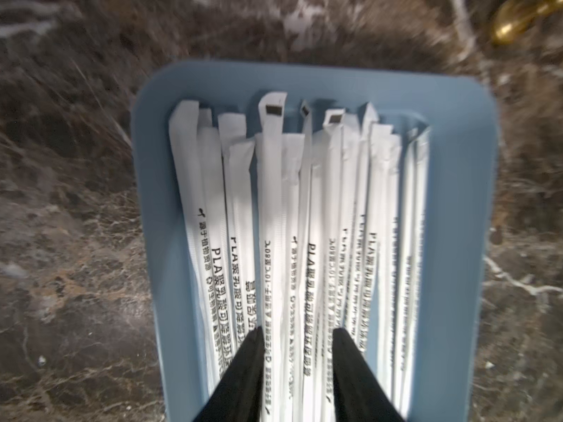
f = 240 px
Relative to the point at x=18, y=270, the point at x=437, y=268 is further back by 3.3 cm.
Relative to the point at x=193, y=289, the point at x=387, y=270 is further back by 2.3 cm.
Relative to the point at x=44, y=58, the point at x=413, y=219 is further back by 4.5 cm.
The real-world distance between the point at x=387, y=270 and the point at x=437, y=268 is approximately 3.8 cm.
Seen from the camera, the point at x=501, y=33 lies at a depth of 15.5 cm.
